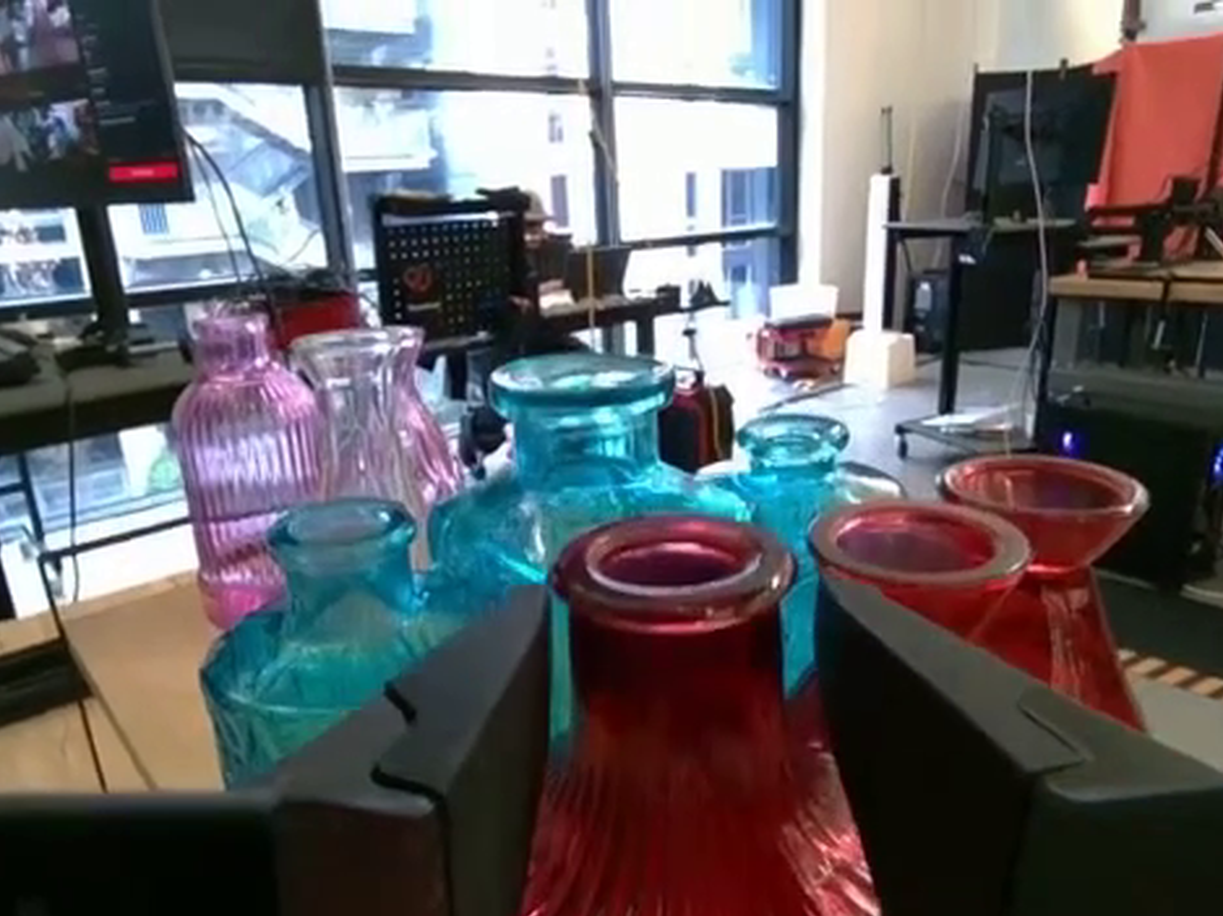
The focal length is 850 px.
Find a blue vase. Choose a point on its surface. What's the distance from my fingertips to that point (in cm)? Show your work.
Where the fingertips would meet: pixel (689, 616), depth ≈ 10.9 cm
Blue vase: pixel (314, 653), depth ≈ 16.7 cm
Forward = object depth - fingertip depth = 16.7 - 10.9 = 5.8 cm
Right of the fingertips ≈ -6.8 cm
Down from the fingertips ≈ 1.7 cm
Total distance = √(forward² + right² + down²) = √(5.8² + (-6.8)² + 1.7²) = 9.1 cm
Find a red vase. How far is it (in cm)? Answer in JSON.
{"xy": [697, 846], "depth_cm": 9.8}
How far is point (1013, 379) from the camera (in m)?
4.031
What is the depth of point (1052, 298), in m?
2.854
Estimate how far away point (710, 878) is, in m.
0.097
